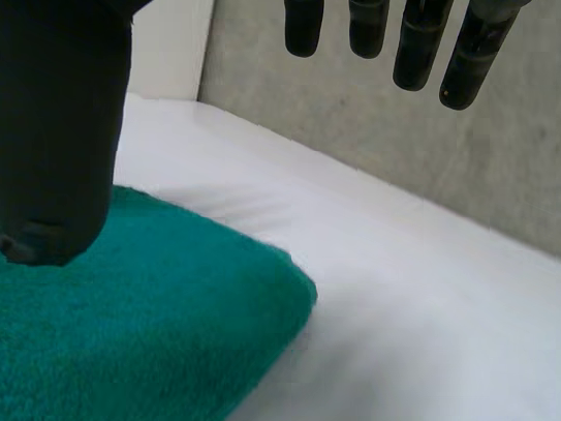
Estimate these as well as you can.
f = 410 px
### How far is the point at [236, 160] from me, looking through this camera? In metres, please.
0.566 meters

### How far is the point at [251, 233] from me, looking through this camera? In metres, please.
0.378 meters

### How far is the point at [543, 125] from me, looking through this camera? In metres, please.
0.524 meters

